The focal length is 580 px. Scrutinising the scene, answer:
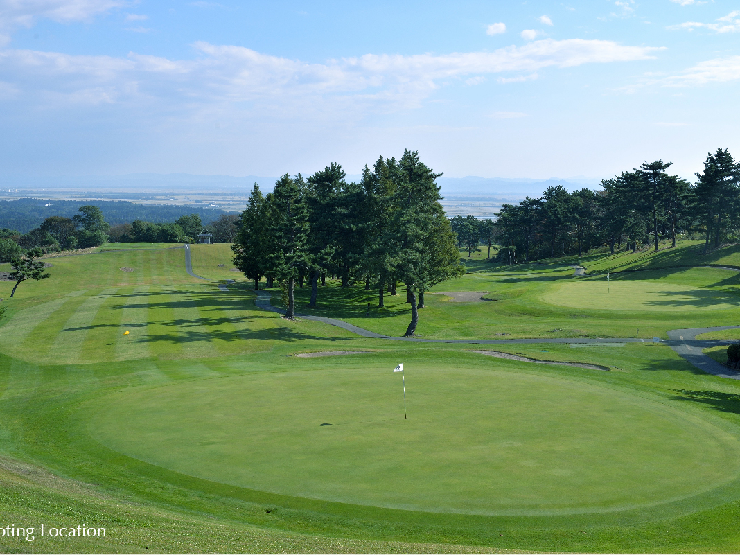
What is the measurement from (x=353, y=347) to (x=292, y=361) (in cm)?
733

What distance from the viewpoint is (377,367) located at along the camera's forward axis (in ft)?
124

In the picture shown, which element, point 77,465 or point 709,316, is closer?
point 77,465

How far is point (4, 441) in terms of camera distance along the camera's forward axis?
24.5 m

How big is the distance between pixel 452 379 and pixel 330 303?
47.5 m

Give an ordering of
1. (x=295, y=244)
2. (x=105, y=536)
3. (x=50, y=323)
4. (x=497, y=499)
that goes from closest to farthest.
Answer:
1. (x=105, y=536)
2. (x=497, y=499)
3. (x=50, y=323)
4. (x=295, y=244)

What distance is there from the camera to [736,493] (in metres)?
18.3

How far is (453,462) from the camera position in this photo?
19.7 meters

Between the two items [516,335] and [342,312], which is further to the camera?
[342,312]

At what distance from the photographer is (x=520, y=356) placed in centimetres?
4438

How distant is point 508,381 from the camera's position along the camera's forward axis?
32744mm

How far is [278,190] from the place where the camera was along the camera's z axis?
66263mm

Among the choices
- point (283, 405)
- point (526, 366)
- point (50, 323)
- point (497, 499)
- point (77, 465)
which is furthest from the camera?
point (50, 323)

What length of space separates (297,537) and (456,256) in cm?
6291

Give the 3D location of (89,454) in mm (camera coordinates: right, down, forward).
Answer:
(-10696, 6750, 21884)

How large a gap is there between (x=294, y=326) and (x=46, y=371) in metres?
26.6

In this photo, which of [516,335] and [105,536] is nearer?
[105,536]

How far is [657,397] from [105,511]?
1068 inches

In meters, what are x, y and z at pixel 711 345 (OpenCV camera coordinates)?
(29.07, 5.77, 49.48)

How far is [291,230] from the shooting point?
219 feet

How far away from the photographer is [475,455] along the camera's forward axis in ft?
66.5

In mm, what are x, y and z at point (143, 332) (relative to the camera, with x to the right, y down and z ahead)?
(-20702, 5054, 52495)

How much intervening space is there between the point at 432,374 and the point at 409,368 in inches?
106
